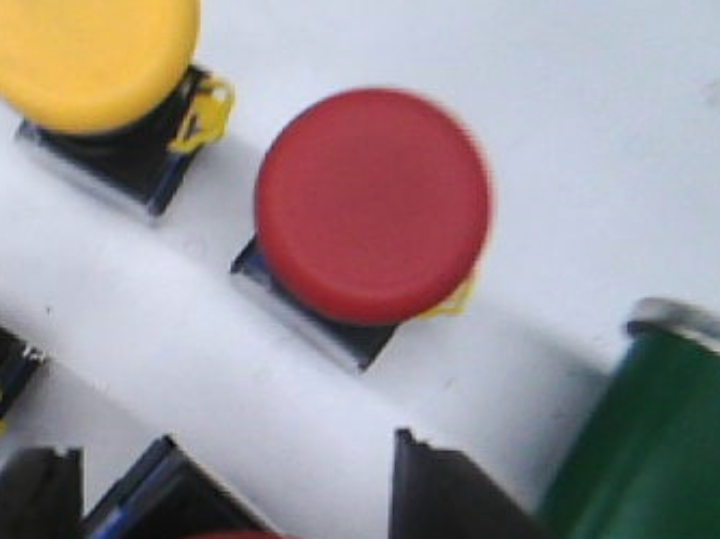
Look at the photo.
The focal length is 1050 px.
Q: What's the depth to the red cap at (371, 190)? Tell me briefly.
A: The distance from the camera to the red cap at (371, 190) is 17.1 centimeters.
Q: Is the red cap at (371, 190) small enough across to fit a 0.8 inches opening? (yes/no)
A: No.
